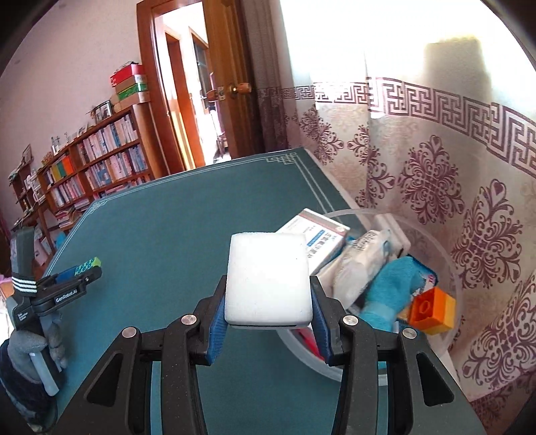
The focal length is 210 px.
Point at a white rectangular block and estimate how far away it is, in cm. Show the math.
Position in the image: (268, 287)
Edge pixels: (226, 280), (309, 280)
Apparent span = 309 − 226 = 83 px
Physical span ≈ 4.2 cm
Distance from the camera = focal length × physical span / apparent span = 210 × 4.2 / 83 = 10.6 cm
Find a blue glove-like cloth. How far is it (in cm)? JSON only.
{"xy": [399, 278], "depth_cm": 14.9}
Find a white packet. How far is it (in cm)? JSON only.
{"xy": [365, 256], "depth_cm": 17.7}
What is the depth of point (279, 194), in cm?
39.8
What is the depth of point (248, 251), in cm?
11.2
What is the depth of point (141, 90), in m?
1.020
